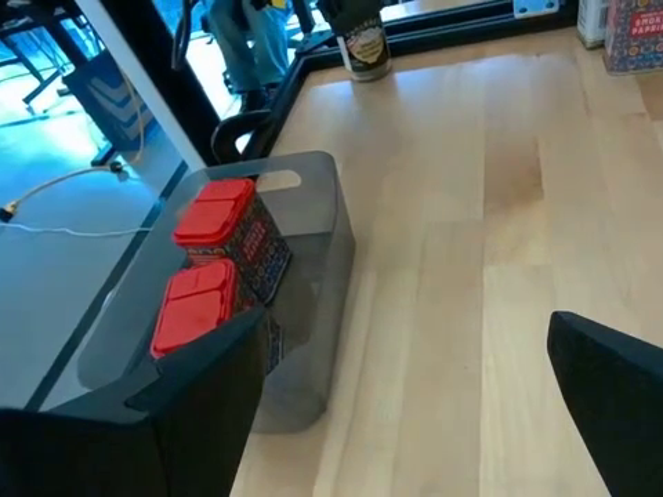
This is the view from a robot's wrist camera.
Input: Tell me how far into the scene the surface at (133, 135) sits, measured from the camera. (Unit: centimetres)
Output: 272.1 cm
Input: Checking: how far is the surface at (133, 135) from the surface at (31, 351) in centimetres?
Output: 142.4 cm
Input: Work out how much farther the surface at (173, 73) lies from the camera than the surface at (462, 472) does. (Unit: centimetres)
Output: 99.8 cm
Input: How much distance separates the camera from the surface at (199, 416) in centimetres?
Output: 7.2 cm
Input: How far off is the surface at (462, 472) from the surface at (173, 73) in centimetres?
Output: 126.7 cm
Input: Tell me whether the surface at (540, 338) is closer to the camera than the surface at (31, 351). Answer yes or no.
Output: Yes
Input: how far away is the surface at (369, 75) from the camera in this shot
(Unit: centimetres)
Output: 56.2 cm
